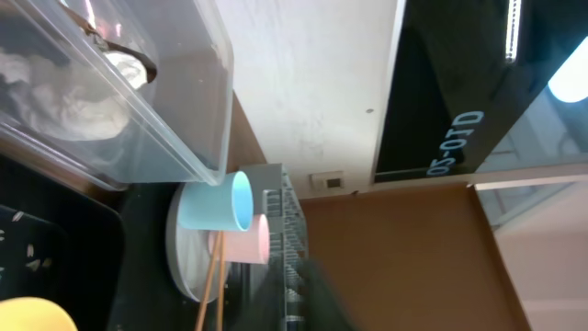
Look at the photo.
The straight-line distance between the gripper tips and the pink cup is 35.7 cm.
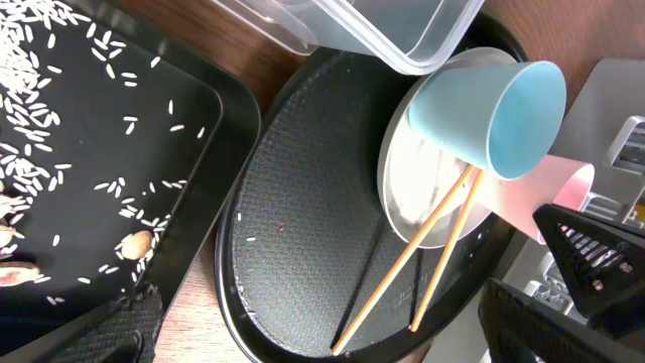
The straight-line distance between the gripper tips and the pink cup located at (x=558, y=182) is 24.7 cm.
